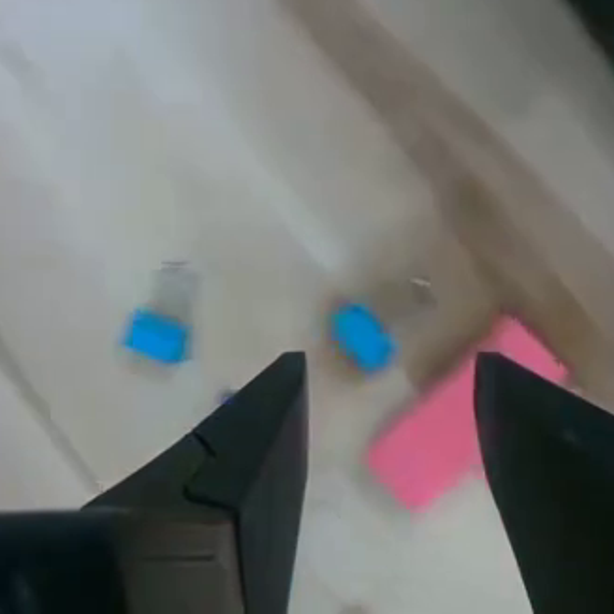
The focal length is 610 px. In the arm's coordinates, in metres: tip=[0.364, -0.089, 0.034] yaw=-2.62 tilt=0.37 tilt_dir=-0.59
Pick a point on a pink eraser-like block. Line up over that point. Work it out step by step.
Pink eraser-like block: at (422, 455)
Where the gripper would land: (420, 344)
Gap right in the picture ≈ 0.001 m
Gap up in the picture ≈ -0.026 m
Picture right, in the arm's axes = (cos(yaw), sin(yaw)) = (cos(-2.62), sin(-2.62)) = (-0.867, -0.498)
Picture up, in the arm's axes = (-sin(yaw), cos(yaw)) = (0.498, -0.867)
Move = gap right × picture right + gap up × picture up = 0.001 × (-0.867, -0.498) + (-0.026) × (0.498, -0.867) = (-0.014, 0.022) m
Target = tip + move = (0.364, -0.089) + (-0.014, 0.022) = (0.350, -0.067) m
Length of the move = √((-0.014)² + 0.022²) = 0.026 m
Lined up before moving (within 0.02 m)? 0.026 ≥ 0.02, so no
